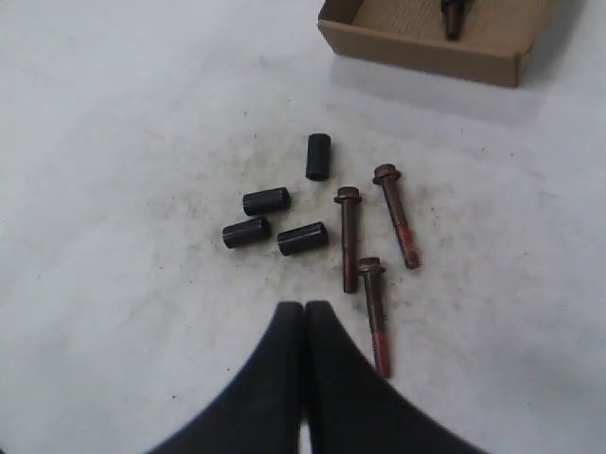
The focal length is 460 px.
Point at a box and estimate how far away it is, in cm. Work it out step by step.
Pixel: (426, 52)
Endpoints: (329, 43), (532, 43)
Apparent size = 532 − 329 = 203 px
Physical size ≈ 15.3 cm
Distance from the camera = focal length × physical size / apparent size = 460 × 15.3 / 203 = 34.7 cm
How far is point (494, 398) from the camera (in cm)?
26.6
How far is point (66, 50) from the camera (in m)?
0.536
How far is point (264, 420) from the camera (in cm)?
6.7
